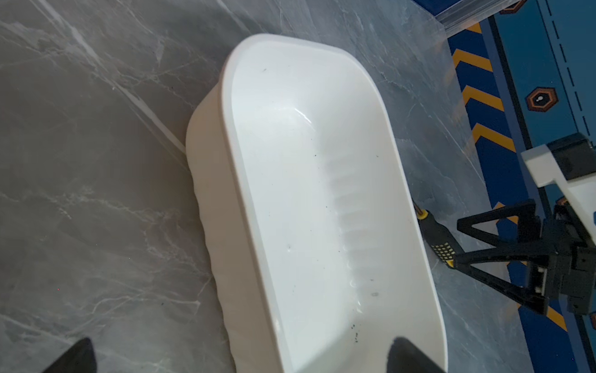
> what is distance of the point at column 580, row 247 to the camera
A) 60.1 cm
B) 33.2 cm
B
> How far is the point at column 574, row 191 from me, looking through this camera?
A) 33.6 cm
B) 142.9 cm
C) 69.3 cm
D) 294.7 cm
A
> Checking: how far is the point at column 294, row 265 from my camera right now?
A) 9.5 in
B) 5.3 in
A
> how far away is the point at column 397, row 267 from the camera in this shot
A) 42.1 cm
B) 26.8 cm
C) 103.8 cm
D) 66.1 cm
B
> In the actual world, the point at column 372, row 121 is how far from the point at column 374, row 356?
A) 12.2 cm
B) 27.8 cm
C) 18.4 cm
C
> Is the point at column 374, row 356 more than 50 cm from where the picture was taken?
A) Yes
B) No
B
